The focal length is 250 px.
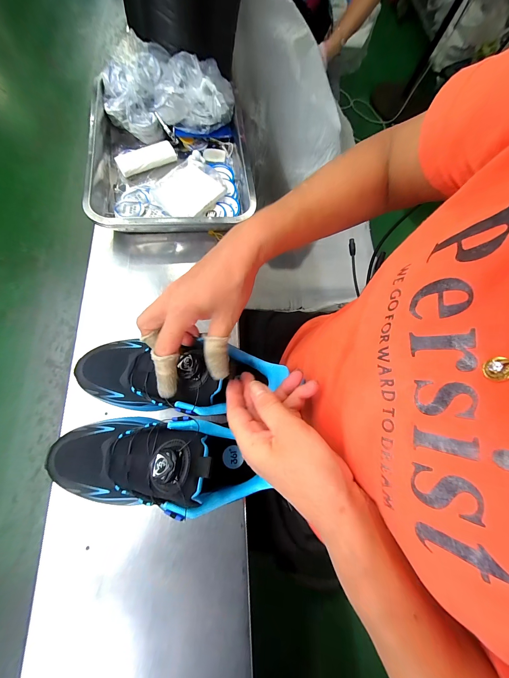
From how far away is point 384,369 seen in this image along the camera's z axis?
0.554ft

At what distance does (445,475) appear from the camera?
13.2cm

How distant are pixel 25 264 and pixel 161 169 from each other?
0.952 feet

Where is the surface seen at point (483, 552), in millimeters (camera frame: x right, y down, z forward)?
(104, 97, 115)

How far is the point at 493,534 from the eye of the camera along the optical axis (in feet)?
0.371

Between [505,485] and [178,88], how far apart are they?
64.4 centimetres

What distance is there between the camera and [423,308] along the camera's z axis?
0.151 m

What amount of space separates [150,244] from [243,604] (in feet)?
1.732

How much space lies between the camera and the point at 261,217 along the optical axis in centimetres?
22.5

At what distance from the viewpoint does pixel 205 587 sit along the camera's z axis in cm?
29.1

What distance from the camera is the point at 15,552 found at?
1.002 feet

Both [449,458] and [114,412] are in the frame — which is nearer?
[449,458]

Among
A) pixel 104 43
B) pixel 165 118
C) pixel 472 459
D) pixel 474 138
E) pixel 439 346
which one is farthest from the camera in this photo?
pixel 104 43

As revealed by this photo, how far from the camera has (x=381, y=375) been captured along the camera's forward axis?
17.1 cm

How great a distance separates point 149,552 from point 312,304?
0.935 metres

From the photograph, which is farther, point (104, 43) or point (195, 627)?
point (104, 43)

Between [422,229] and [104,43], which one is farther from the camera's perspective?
[104,43]

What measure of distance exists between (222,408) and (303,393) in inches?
3.39

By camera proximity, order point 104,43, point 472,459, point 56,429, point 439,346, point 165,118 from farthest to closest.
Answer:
point 104,43, point 165,118, point 56,429, point 439,346, point 472,459

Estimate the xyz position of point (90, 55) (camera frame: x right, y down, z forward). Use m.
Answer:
(-0.404, -0.699, 0.625)

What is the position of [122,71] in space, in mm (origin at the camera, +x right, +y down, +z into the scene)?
(-235, -477, 451)

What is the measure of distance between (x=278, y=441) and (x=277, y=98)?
97.5cm

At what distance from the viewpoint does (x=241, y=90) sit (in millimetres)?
733
